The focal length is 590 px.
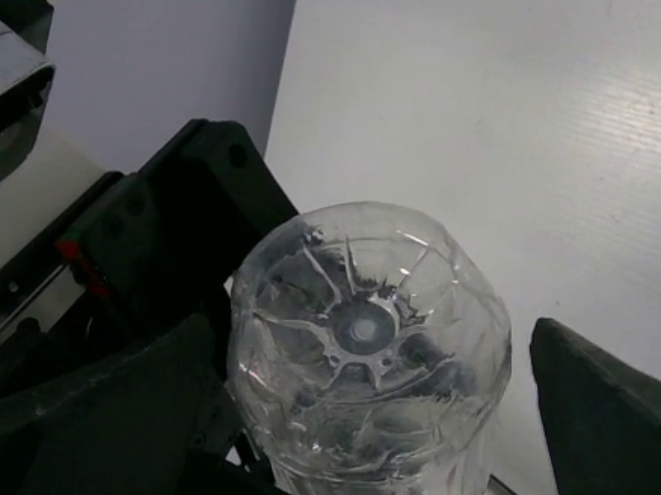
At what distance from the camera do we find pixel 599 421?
95 mm

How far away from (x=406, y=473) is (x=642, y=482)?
6.7 cm

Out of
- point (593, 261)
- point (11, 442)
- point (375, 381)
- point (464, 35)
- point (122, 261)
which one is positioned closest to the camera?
point (11, 442)

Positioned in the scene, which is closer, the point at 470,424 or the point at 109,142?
the point at 470,424

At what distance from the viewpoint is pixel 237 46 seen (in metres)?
0.711

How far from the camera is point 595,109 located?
402 mm

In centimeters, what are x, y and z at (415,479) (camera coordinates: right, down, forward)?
(2.1, 5.6, 14.0)

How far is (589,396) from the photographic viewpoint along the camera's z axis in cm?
10.0

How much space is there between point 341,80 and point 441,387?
52.6 cm

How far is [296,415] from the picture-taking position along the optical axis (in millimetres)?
131

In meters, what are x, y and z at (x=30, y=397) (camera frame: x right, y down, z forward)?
(-0.046, 0.023, 0.096)

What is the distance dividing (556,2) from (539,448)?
34.2 cm

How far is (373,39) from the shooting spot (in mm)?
573

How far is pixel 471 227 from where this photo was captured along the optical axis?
19.38 inches

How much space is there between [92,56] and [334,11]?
250 millimetres

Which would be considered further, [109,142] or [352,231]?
[109,142]

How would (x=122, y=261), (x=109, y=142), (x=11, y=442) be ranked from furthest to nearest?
(x=109, y=142) → (x=122, y=261) → (x=11, y=442)

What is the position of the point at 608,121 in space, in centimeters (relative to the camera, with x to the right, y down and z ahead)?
(19.4, -8.8, 39.5)

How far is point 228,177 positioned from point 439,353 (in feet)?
0.269

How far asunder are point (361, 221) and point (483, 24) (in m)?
0.402

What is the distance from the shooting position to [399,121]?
1.810 ft

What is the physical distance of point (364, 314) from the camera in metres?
0.126

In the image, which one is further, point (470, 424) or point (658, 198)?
point (658, 198)
